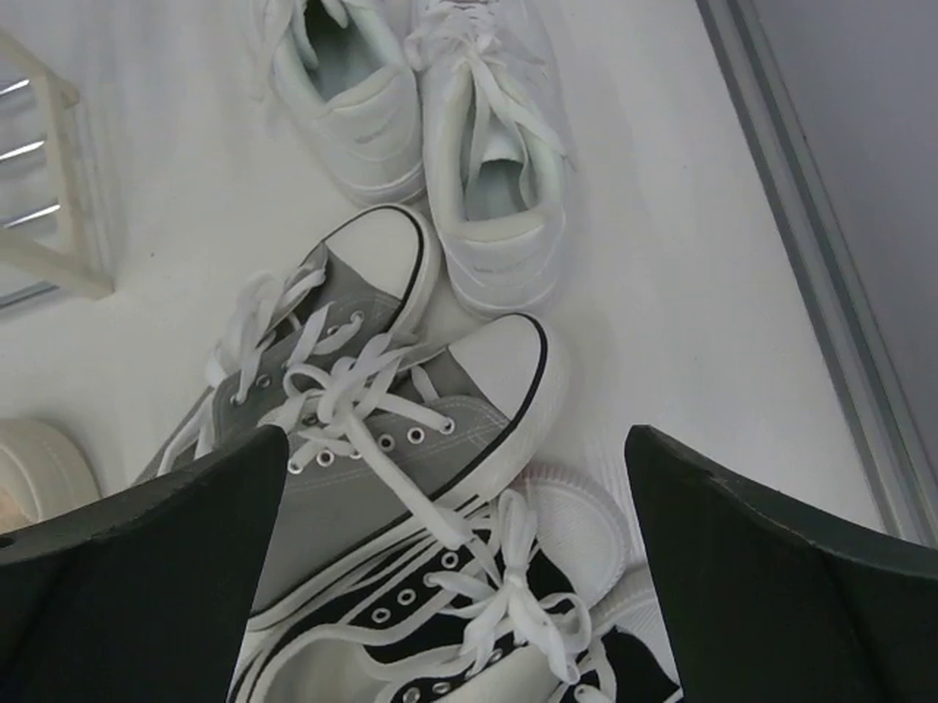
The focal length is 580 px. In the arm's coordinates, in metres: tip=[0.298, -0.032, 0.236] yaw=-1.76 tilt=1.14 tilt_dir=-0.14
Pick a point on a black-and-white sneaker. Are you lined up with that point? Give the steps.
Black-and-white sneaker: at (479, 621)
Spot straight below the gripper: (492, 472)
Offset right in the picture ≈ -0.006 m
Offset up in the picture ≈ -0.070 m
Picture right, in the arm's axes = (cos(yaw), sin(yaw)) = (cos(-1.76), sin(-1.76)) = (-0.188, -0.982)
Picture up, in the arm's axes = (-sin(yaw), cos(yaw)) = (0.982, -0.188)
Move = offset right · picture right + offset up · picture up = -0.006 · (-0.188, -0.982) + (-0.070) · (0.982, -0.188) = (-0.068, 0.019) m
Goal = tip + move = (0.298, -0.032) + (-0.068, 0.019) = (0.230, -0.013) m
Distance to move = √((-0.068)² + 0.019²) = 0.071 m
Lined up (within 0.02 m)? 0.071 ≥ 0.02, so no
